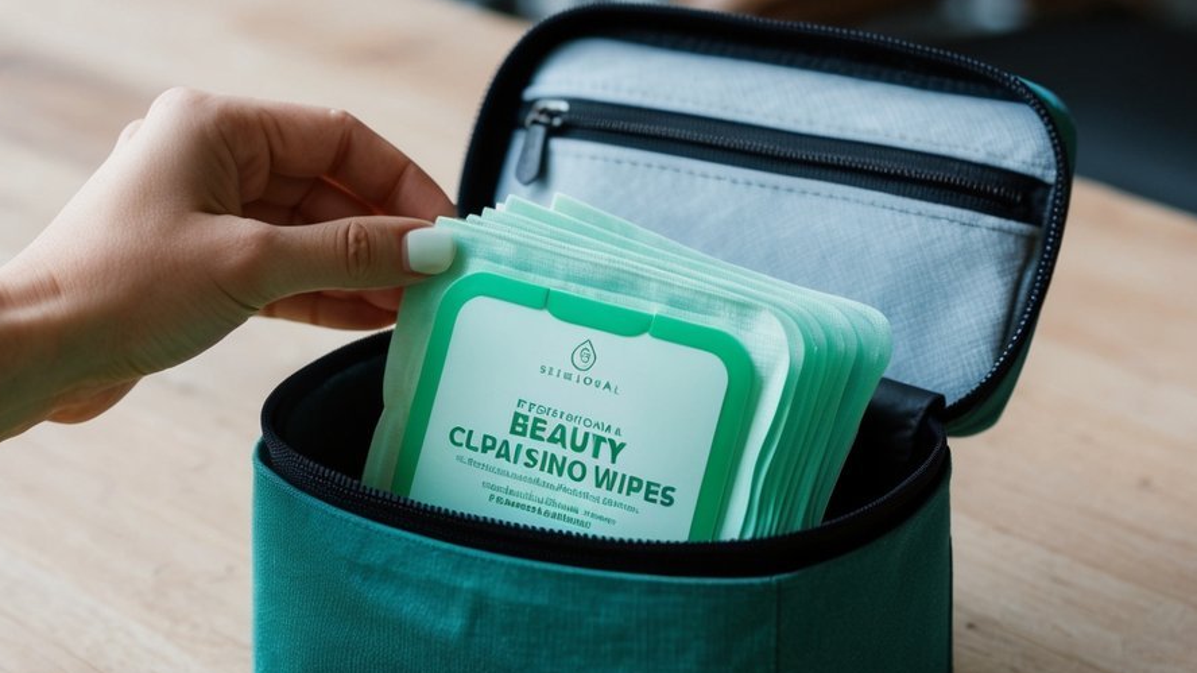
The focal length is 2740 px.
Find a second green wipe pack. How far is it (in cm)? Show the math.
Location: (620, 382)
Opposite edges: (390, 363), (866, 402)
Apparent size = √((866 - 390)² + (402 - 363)²) = 478 px
True size ≈ 14.5 cm
Distance from the camera = focal length × true size / apparent size = 2740 × 14.5 / 478 = 83.1 cm
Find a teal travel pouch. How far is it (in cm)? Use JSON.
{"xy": [686, 622], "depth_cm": 77.5}
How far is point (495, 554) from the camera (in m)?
0.788
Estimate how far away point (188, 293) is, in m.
0.831
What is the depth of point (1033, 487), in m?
1.022
